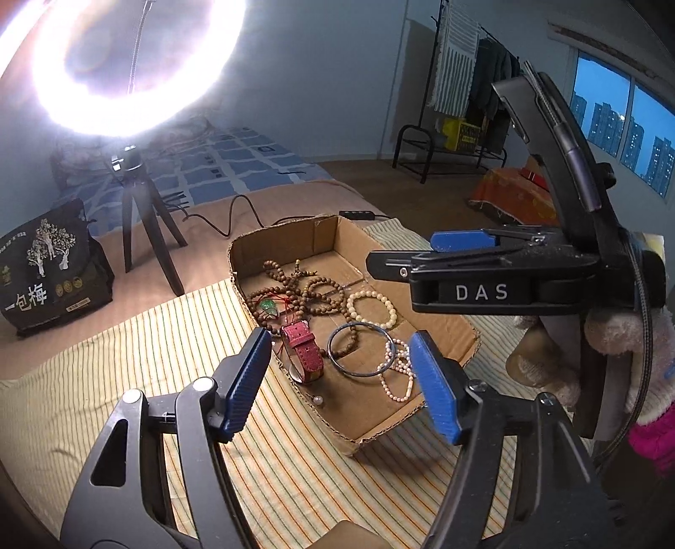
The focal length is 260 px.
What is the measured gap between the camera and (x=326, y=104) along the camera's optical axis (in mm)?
1552

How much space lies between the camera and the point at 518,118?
7.7 centimetres

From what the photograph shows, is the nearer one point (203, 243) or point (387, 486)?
point (387, 486)

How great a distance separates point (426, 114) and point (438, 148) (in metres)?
0.442

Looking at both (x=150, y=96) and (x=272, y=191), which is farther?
(x=272, y=191)

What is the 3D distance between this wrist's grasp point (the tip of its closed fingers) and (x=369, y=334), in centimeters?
16.4

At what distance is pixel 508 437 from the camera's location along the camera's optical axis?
19.0 cm

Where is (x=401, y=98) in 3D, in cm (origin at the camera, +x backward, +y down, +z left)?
(-180.0, -140.4, -53.1)

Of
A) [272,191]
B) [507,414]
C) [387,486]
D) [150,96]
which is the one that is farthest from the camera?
[272,191]

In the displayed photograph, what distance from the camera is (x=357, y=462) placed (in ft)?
0.584

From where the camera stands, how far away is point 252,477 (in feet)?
0.502

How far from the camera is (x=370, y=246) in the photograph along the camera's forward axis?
13.20 inches

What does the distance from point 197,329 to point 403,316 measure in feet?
0.808

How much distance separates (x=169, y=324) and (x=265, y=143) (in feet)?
3.134

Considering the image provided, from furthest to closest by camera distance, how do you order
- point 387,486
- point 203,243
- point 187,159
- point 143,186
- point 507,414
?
point 187,159 → point 203,243 → point 143,186 → point 387,486 → point 507,414

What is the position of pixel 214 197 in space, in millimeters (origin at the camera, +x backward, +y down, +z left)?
(-540, -159, 288)

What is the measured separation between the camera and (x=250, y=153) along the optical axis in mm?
855

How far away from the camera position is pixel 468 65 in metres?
1.393

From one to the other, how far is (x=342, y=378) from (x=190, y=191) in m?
0.578

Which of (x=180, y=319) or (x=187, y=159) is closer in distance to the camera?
(x=180, y=319)

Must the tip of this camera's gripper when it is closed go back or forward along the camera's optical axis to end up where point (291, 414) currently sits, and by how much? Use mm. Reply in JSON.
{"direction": "forward", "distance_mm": 76}

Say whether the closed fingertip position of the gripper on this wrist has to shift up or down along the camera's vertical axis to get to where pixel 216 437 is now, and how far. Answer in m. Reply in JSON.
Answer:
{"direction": "down", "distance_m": 0.019}

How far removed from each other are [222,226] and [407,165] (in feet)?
6.234

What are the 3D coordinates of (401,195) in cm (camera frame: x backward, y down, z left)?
(-148.9, -42.3, -38.0)

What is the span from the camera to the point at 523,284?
0.078 meters

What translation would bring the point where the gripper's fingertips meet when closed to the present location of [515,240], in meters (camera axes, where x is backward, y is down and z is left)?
(-0.016, -0.053, -0.121)
